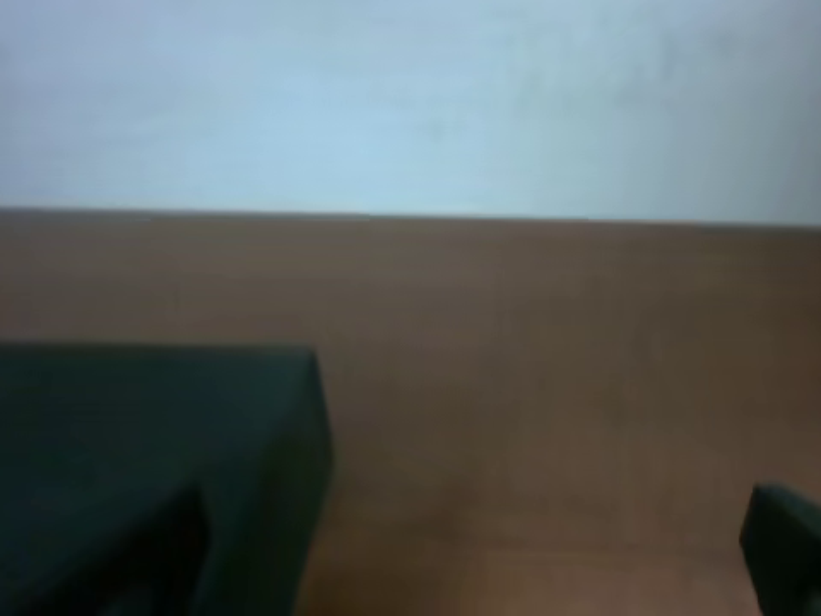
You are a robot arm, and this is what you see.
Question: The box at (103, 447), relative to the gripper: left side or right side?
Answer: Left.

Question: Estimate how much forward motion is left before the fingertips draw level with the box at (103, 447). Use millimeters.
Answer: 104 millimetres.

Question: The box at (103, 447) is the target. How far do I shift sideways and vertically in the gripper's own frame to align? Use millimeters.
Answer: Left by 149 millimetres, down by 72 millimetres.

